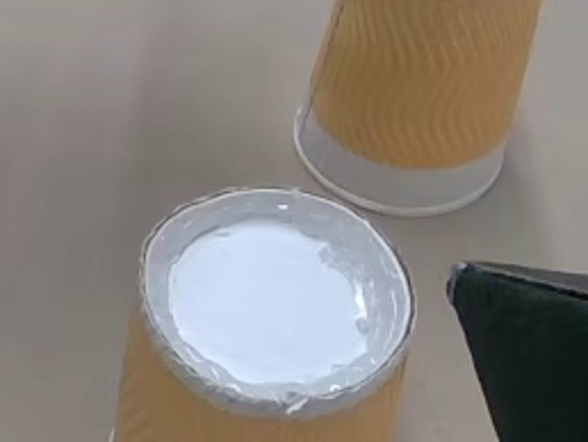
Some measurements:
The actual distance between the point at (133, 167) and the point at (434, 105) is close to 106 mm.
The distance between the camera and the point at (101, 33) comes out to 365 mm.
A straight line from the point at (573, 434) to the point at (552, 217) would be 251 mm long.
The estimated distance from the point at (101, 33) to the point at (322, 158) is 117 mm.
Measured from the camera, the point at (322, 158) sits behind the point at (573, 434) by 225 mm.
